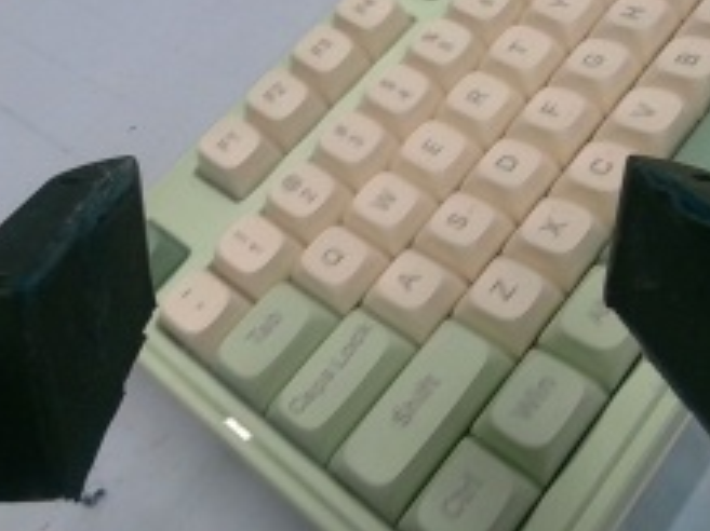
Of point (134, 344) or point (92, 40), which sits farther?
point (92, 40)

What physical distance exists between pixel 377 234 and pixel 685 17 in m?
0.100

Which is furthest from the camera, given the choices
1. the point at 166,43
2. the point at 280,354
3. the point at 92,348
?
the point at 166,43

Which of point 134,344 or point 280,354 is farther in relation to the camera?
point 280,354

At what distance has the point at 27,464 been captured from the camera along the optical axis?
0.255 ft

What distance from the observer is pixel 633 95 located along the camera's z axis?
168 mm

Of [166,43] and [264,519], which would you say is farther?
[166,43]

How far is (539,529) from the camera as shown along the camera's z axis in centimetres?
13.1

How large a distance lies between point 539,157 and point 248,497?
0.108 metres

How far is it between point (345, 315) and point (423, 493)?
44 millimetres

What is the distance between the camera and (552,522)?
0.430 feet

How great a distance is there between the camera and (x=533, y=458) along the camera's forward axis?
5.24 inches

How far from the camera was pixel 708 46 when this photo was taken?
0.169m

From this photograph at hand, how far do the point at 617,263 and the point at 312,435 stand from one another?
0.234 feet

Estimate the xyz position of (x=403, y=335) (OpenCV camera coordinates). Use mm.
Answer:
(11, 15, 155)

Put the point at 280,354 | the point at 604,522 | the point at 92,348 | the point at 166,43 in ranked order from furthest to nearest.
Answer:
the point at 166,43 > the point at 280,354 > the point at 604,522 > the point at 92,348

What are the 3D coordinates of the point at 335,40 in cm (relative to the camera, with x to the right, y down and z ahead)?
(-0.5, -6.3, 19.6)

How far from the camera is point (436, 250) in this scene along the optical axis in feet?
0.528

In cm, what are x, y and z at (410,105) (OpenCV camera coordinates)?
(1.4, -4.1, 18.1)

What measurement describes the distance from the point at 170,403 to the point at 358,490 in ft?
0.245

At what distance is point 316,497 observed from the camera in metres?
0.145

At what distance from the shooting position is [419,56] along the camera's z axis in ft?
0.615
